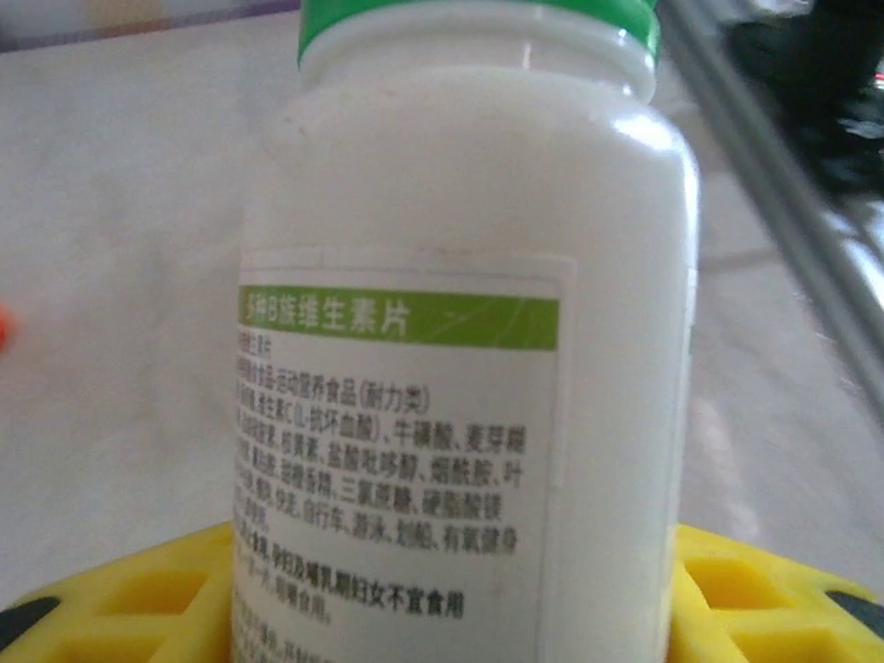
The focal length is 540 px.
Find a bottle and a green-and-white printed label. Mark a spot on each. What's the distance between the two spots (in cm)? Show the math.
Bottle: at (467, 282), depth ≈ 4.2 cm
Green-and-white printed label: at (401, 380), depth ≈ 4.3 cm
Offset in the image plane ≈ 0.9 cm
Depth offset = 4.3 − 4.2 = 0.1 cm
Straight-line distance = √(offset in the image plane² + depth offset²) = √(0.9² + 0.1²) = 0.9 cm
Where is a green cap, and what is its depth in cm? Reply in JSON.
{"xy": [642, 21], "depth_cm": 5.5}
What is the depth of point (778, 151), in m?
0.347
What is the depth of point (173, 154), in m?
0.434
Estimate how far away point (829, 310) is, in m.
0.285
